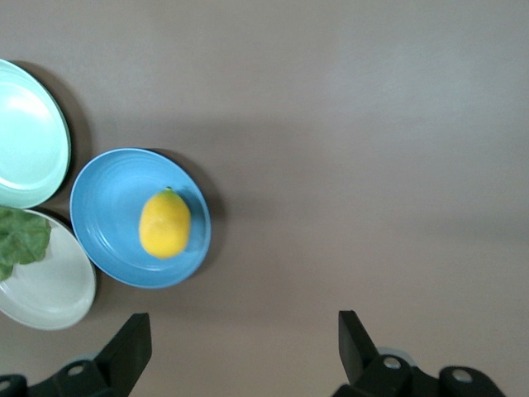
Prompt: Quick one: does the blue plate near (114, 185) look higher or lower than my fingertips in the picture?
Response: higher

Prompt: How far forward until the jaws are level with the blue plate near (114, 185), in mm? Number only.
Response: 286

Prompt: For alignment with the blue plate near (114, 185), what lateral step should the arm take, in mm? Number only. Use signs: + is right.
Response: -197

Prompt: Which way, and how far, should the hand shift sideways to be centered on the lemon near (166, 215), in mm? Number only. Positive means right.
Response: -109

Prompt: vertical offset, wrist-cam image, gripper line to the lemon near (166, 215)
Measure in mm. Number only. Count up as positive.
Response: 14

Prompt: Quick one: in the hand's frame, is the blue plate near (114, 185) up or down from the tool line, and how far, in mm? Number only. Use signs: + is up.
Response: 47

